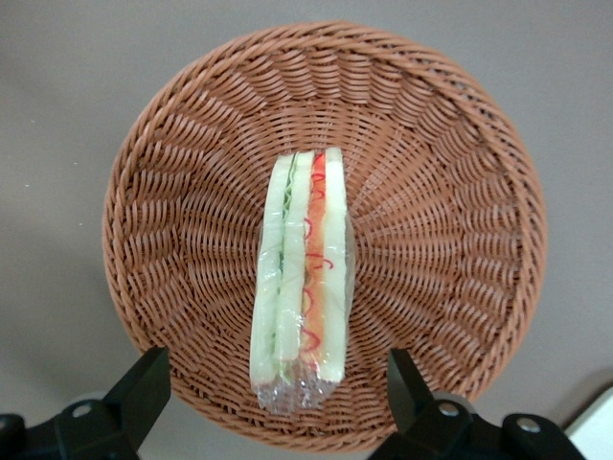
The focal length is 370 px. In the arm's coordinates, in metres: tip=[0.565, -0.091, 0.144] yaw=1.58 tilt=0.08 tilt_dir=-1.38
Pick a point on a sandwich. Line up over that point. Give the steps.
Sandwich: pixel (302, 302)
Going straight down, the gripper lands at: (288, 332)
Gap right in the picture ≈ 0.006 m
Gap up in the picture ≈ 0.012 m
Picture right, in the arm's axes = (cos(yaw), sin(yaw)) = (cos(1.58), sin(1.58)) = (-0.009, 1.000)
Picture up, in the arm's axes = (-sin(yaw), cos(yaw)) = (-1.000, -0.009)
Move = gap right * picture right + gap up * picture up = 0.006 * (-0.009, 1.000) + 0.012 * (-1.000, -0.009) = (-0.012, 0.006) m
Goal = tip + move = (0.565, -0.091) + (-0.012, 0.006) = (0.553, -0.085) m
Length of the move = sqrt((-0.012)^2 + 0.006^2) = 0.013 m
Lined up already (within 0.02 m)? 0.013 < 0.02, so yes
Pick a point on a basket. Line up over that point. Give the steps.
Basket: pixel (172, 193)
Going straight down, the gripper lands at: (288, 332)
Gap right in the picture ≈ -0.098 m
Gap up in the picture ≈ 0.063 m
Picture right, in the arm's axes = (cos(yaw), sin(yaw)) = (cos(1.58), sin(1.58)) = (-0.009, 1.000)
Picture up, in the arm's axes = (-sin(yaw), cos(yaw)) = (-1.000, -0.009)
Move = gap right * picture right + gap up * picture up = -0.098 * (-0.009, 1.000) + 0.063 * (-1.000, -0.009) = (-0.062, -0.099) m
Goal = tip + move = (0.565, -0.091) + (-0.062, -0.099) = (0.503, -0.190) m
Length of the move = sqrt((-0.062)^2 + (-0.099)^2) = 0.117 m
Lined up already (within 0.02 m)? 0.117 >= 0.02, so no
